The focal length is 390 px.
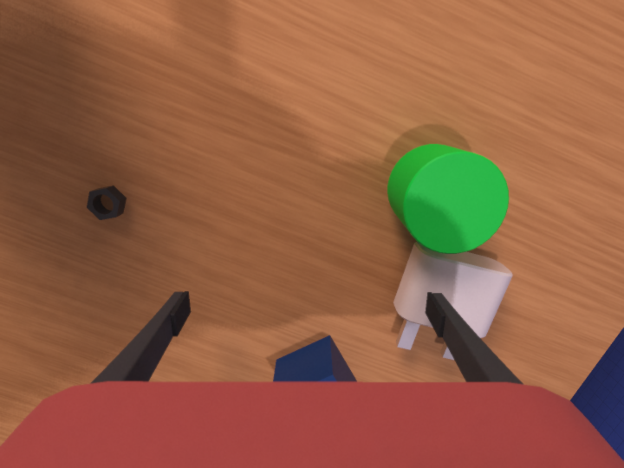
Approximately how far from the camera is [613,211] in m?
0.173

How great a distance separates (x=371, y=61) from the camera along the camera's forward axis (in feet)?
0.510

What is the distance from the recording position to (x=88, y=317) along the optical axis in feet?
0.626

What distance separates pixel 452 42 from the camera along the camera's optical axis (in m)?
0.153

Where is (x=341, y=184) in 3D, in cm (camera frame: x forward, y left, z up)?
(17.0, -1.3, 2.2)

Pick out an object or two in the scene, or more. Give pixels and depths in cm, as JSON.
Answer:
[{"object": "nut", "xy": [98, 205], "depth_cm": 17.0}, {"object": "plug", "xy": [452, 279], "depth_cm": 16.1}, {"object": "cylinder", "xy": [448, 198], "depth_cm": 13.8}]

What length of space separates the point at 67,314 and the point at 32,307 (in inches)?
0.65

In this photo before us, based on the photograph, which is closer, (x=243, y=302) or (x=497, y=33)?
(x=497, y=33)

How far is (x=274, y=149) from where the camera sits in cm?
16.6

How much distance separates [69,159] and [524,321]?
22.0cm

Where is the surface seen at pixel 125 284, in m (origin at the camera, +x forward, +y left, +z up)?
(0.185, 0.088, -0.024)

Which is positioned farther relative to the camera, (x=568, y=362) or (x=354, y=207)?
(x=568, y=362)

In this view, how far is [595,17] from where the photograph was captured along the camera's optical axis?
150mm

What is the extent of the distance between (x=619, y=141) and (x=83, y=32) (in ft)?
0.725

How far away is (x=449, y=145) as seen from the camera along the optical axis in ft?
0.541

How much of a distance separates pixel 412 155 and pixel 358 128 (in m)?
0.025

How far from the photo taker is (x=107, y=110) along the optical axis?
0.162m

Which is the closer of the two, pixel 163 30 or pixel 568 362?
pixel 163 30
